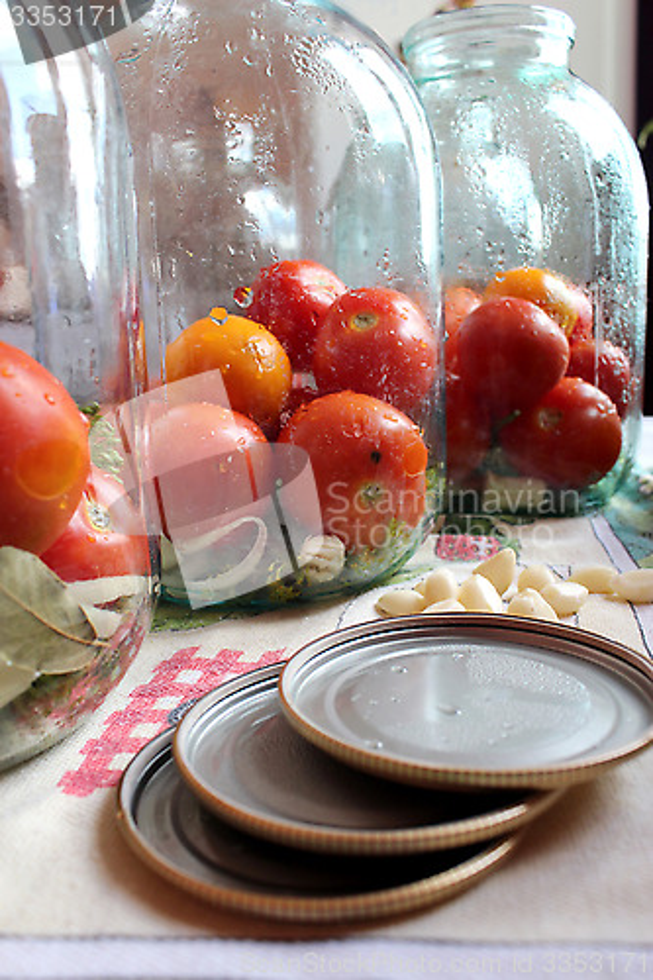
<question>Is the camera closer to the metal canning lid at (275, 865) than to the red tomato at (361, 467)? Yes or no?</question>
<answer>yes</answer>
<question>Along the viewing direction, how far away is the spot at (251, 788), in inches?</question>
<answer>15.9 in</answer>
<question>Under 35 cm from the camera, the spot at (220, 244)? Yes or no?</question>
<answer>no</answer>
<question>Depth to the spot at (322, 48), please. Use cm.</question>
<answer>60.3 cm</answer>
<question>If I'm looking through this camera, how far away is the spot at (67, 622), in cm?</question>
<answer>42.8 cm</answer>
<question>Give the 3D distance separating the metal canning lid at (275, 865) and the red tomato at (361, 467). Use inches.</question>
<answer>8.2 in</answer>
